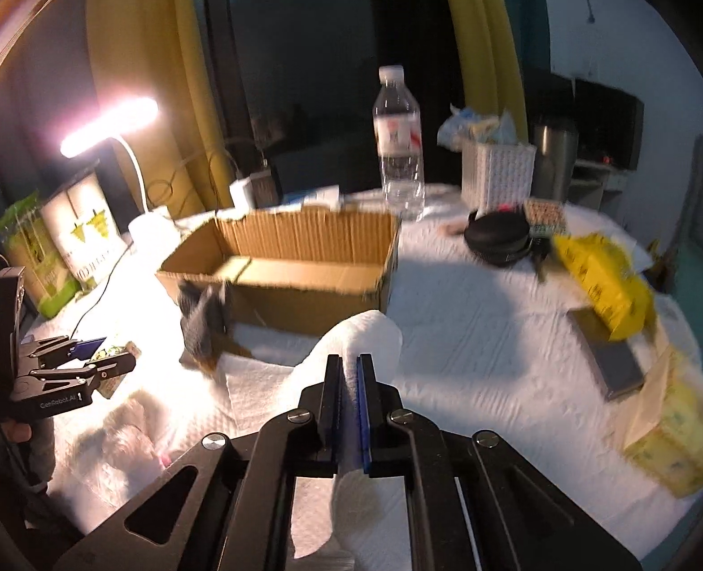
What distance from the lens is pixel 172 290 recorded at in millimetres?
268

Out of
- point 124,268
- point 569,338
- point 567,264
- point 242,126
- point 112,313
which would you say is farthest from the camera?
point 242,126

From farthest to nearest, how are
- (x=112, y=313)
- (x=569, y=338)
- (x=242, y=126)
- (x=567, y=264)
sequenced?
1. (x=242, y=126)
2. (x=112, y=313)
3. (x=567, y=264)
4. (x=569, y=338)

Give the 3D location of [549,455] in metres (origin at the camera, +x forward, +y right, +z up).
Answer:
(0.128, 0.141, -0.119)

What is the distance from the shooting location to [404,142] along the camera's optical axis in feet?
1.04

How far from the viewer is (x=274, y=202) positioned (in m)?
0.43

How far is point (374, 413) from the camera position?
3.14 inches

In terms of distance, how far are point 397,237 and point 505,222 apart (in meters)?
0.14

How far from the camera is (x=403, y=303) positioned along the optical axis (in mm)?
269

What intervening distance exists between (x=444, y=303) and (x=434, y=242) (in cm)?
11.2

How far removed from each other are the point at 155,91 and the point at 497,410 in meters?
0.79

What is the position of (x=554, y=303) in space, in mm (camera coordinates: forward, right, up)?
(232, 213, -18)

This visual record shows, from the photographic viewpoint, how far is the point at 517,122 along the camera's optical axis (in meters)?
0.72

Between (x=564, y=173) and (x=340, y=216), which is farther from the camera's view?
(x=564, y=173)

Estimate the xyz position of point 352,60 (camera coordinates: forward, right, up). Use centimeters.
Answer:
(65.4, 0.6, 70.8)

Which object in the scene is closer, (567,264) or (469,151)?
(567,264)

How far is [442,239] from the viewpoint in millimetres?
348

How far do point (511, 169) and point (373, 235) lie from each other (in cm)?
23.9

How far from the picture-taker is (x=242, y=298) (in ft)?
0.74

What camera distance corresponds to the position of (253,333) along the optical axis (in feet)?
0.86

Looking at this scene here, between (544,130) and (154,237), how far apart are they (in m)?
0.70

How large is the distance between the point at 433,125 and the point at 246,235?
2.662ft

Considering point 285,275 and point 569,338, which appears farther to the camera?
point 285,275
